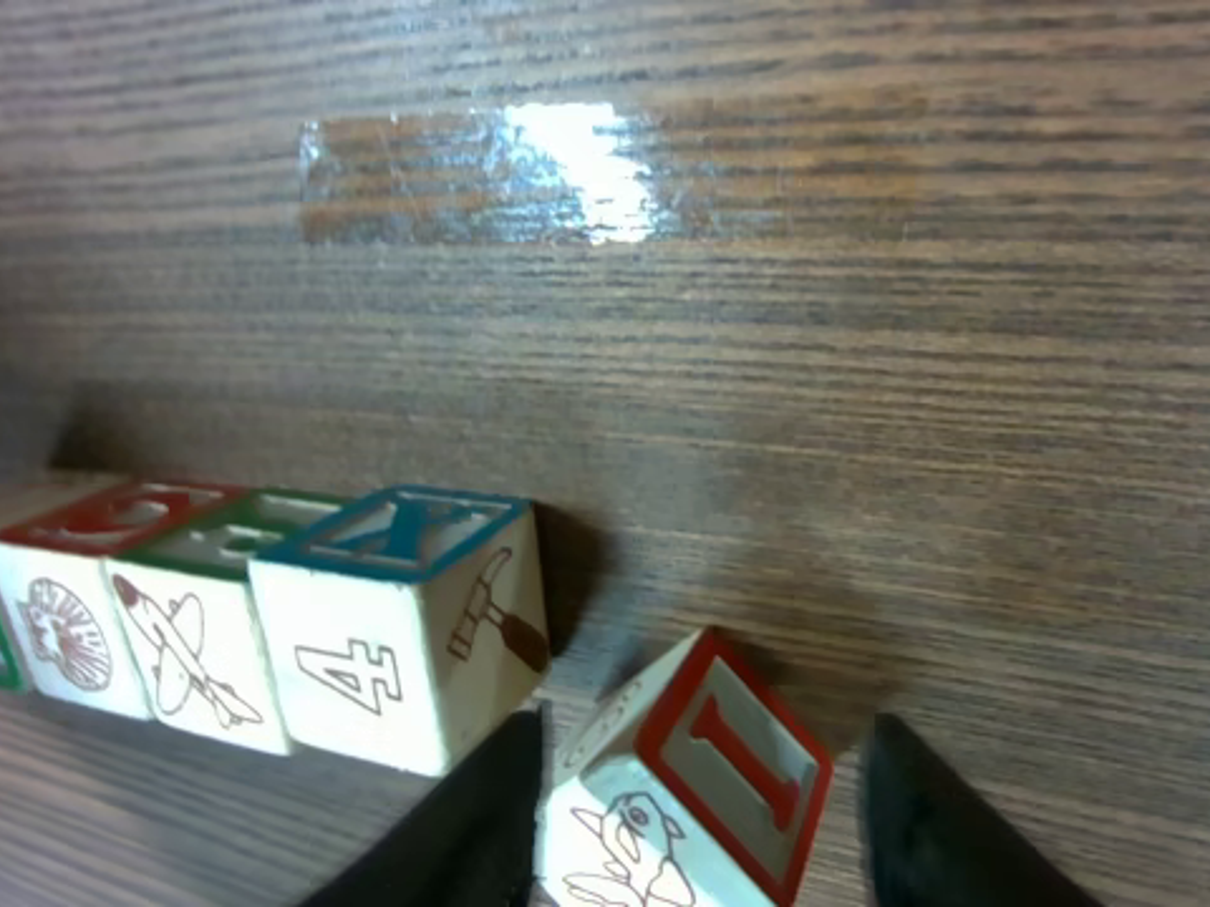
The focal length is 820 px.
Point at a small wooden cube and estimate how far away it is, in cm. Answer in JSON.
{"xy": [397, 593], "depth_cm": 10.3}
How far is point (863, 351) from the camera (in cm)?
10.1
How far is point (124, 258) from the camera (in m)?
0.140
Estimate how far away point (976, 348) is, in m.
0.097
